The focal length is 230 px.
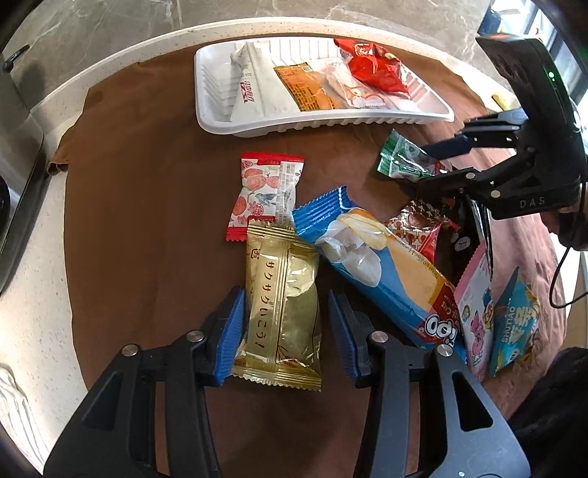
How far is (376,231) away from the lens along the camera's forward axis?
0.114 meters

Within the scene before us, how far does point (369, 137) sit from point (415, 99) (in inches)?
5.34

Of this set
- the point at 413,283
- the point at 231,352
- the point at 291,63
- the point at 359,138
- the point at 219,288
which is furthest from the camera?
the point at 291,63

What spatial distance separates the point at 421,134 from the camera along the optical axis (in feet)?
0.663

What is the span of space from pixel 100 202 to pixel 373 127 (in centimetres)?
24.9

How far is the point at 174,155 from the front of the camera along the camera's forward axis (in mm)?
155

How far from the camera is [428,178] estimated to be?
14.5 centimetres

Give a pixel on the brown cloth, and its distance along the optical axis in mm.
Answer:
(147, 221), 133 mm

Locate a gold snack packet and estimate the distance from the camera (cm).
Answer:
[281,305], 11.0 cm

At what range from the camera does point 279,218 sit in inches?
5.32

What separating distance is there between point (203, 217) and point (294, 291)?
0.240 feet

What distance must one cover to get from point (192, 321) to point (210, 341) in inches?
1.82

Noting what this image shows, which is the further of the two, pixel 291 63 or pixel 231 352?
pixel 291 63

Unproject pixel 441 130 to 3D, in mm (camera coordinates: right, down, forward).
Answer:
(190, -135, 215)

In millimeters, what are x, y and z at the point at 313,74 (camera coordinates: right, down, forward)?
(28, -185, 209)

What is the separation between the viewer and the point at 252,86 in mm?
157

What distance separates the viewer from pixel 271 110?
0.513 feet

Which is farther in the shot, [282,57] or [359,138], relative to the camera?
[282,57]

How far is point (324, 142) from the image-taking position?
17.4 cm
